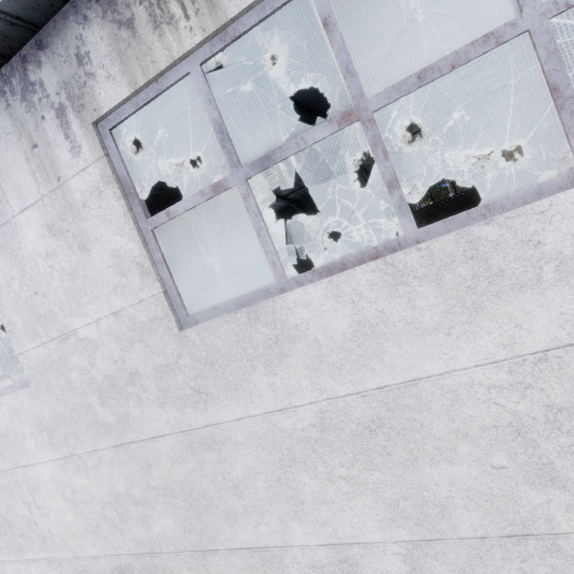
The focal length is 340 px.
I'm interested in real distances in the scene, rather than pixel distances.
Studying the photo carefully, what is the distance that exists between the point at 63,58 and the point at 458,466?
485 cm

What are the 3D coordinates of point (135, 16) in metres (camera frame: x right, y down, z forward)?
(-1.26, -2.25, 2.74)

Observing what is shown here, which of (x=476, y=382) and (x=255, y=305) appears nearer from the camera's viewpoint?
(x=476, y=382)

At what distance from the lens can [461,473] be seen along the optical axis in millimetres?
2633

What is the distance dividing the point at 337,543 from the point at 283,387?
5.00ft

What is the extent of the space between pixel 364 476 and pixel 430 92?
1234cm

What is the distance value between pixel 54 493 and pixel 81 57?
16.5 feet

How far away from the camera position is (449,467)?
105 inches

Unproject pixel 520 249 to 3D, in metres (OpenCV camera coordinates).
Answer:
(1.53, -0.25, 2.17)

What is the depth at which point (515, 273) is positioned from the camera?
86.8 inches

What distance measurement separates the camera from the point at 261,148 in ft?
35.7

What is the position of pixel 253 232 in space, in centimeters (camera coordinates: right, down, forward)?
(-204, -332, 2052)

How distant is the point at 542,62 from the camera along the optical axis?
76.9 inches

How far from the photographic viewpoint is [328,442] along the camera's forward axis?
298 centimetres

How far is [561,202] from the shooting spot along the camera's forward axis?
2.03 m

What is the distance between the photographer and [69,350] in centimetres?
387

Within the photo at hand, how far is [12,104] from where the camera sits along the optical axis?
3.40 m

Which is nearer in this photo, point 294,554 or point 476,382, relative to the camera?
point 476,382

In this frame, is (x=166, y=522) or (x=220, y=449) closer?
(x=220, y=449)

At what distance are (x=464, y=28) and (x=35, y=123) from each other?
8.96m

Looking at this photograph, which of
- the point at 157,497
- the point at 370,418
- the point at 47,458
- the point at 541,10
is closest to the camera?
the point at 541,10

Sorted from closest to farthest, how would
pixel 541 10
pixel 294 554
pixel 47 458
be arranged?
pixel 541 10 < pixel 294 554 < pixel 47 458

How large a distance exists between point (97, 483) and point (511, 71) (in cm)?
1533
